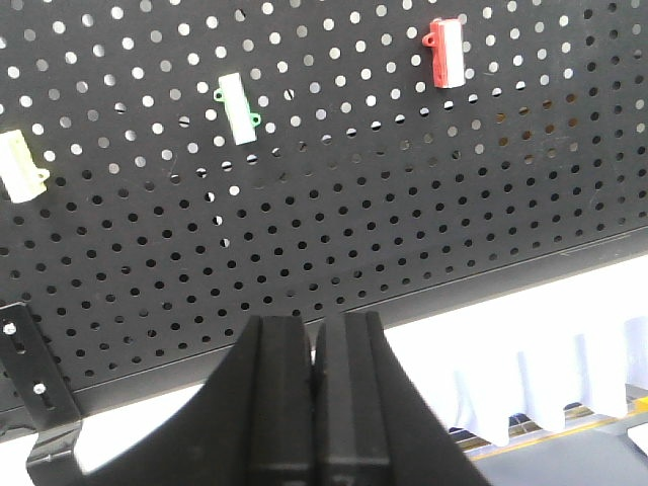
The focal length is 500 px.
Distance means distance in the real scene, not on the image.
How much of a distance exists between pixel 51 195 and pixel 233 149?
0.367 ft

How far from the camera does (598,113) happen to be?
33.5cm

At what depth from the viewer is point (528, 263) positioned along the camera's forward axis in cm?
36.3

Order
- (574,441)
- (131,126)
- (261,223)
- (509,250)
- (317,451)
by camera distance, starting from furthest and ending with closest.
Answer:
(574,441)
(509,250)
(261,223)
(131,126)
(317,451)

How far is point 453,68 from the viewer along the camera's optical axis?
0.293 metres

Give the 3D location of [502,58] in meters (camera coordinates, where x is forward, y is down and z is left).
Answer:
(0.313, -0.102, -0.118)

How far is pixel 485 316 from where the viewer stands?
360 millimetres

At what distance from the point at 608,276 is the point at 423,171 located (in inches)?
6.51

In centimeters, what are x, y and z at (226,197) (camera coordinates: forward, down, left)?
(31.7, -1.5, 5.5)

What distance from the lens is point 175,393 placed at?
35.5 cm

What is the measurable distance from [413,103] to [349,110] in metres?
0.041

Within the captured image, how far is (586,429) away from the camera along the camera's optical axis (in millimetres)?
1272

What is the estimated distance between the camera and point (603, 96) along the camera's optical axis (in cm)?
33.1

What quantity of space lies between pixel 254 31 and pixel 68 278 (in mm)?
192

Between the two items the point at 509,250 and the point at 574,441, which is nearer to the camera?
the point at 509,250

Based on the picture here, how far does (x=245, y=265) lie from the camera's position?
33.5cm

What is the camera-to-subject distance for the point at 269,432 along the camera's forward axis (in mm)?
76

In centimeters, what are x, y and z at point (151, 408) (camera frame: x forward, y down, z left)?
(34.8, 13.0, 11.2)

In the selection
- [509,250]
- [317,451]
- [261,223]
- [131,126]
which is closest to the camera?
[317,451]

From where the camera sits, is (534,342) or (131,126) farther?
(534,342)

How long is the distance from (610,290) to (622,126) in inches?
4.56

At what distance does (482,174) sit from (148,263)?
0.753ft

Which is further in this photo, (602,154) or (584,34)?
(602,154)
